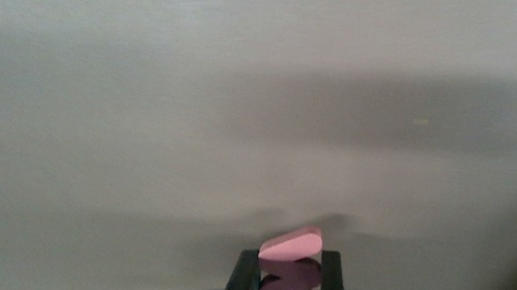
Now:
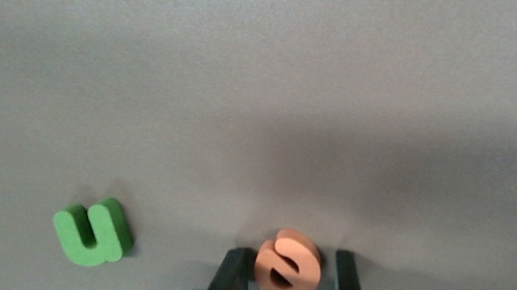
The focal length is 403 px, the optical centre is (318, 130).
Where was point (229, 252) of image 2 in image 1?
on the gripper
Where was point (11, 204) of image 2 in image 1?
out of view
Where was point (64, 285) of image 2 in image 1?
out of view
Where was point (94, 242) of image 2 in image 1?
out of view
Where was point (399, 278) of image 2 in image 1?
out of view
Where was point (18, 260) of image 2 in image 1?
out of view
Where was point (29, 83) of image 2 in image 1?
out of view
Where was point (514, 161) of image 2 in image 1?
out of view
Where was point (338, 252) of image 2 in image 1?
on the gripper
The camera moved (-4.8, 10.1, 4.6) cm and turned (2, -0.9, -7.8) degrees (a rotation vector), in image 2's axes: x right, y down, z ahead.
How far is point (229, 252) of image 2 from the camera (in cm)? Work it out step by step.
Same point in image 1: it moves with the camera, so can't triangulate
Depth by eye ≈ 15.6 cm
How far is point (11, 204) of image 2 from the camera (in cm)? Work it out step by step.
Same point in image 1: out of view, so can't triangulate
Depth by eye ≈ 15.9 cm
